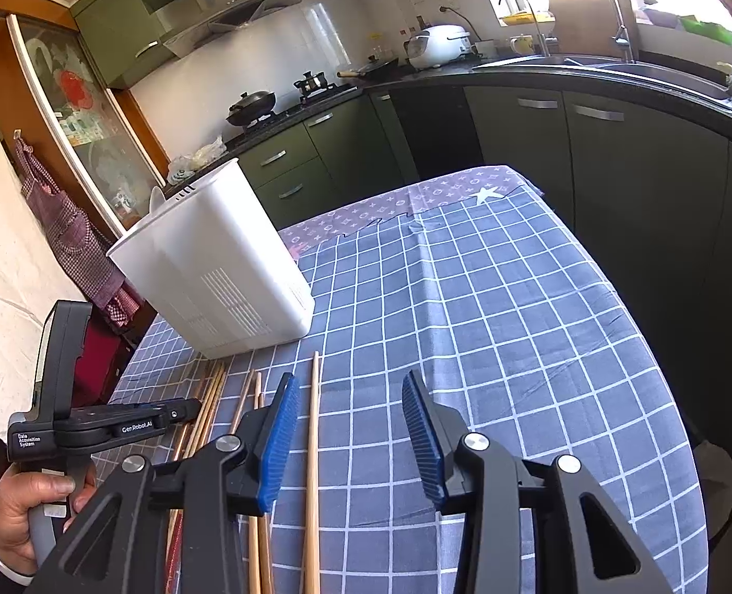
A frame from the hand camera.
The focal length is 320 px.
Verify: point [200, 258] has smaller depth from the camera than point [482, 272]. (yes/no)

Yes

Verify: point [169, 90] has smaller depth from the camera than point [488, 280]. (yes/no)

No

Verify: the holder @ [214, 274] has smaller depth from the camera than point [288, 473]. (yes/no)

No

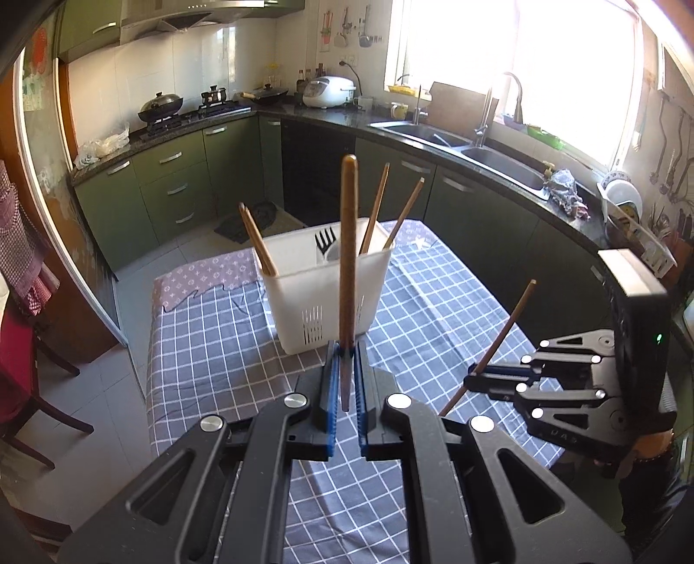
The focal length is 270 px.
Verify: point [239, 137] has smaller depth from the camera than the sink @ [499, 161]. (yes/no)

No

Verify: the black fork @ [325, 243] has smaller depth from the camera than the patterned cloth @ [208, 278]. (yes/no)

Yes

Verify: point [418, 454] has smaller depth from the camera than the white slotted utensil caddy @ [304, 295]. (yes/no)

Yes

